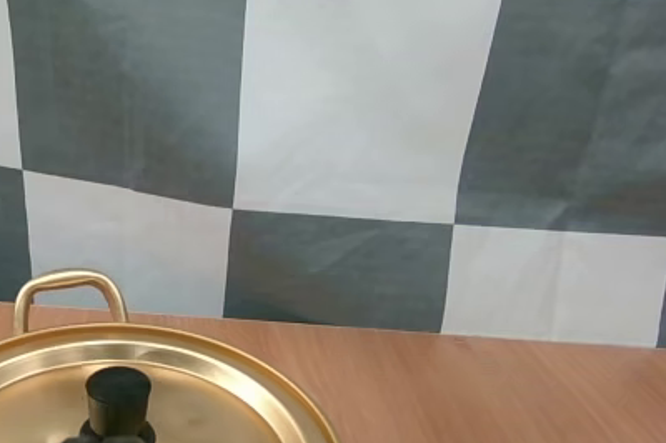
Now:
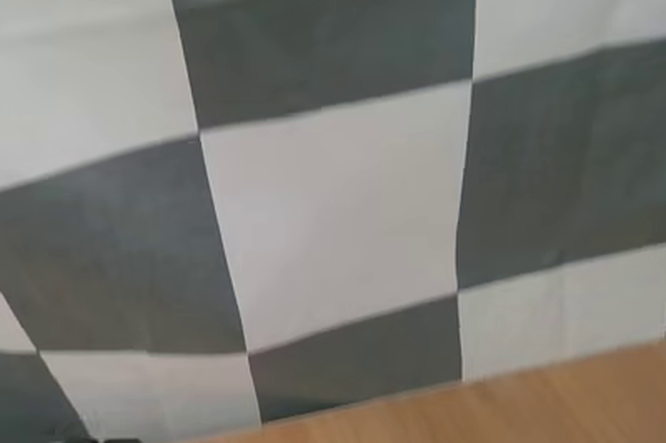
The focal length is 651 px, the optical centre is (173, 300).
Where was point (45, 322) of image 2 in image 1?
[45, 134]
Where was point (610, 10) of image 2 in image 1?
out of view
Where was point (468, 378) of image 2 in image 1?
[448, 330]
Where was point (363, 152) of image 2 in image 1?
[395, 25]
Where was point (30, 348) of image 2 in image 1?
[16, 165]
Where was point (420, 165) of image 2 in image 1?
[444, 58]
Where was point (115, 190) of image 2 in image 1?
out of view
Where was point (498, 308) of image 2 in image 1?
[492, 257]
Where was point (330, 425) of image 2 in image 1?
[295, 334]
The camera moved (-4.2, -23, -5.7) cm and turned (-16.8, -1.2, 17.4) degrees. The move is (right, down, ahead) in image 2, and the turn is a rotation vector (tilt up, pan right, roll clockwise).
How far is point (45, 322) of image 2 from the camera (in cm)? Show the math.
Match in image 1: (45, 134)
Lens distortion: small
With the camera's turn undone = (45, 134) rotated by (16.8, 1.2, -17.4) degrees = (-35, -36)
Disparity in y = -36 − 322 = -358 px
Pixels from centre = -36 − 300 = -336 px
Depth = (focal length × move down − pixels from centre × move ahead) ÷ disparity = (651 × (-23) − (-336) × (-5.7)) ÷ (-358) = (-14973 − 1915.2) ÷ (-358) = -16888.2 ÷ (-358) = 47.2 cm
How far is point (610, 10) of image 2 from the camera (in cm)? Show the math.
Match in image 1: out of view, so can't triangulate
Estimated depth ≈ 34.9 cm
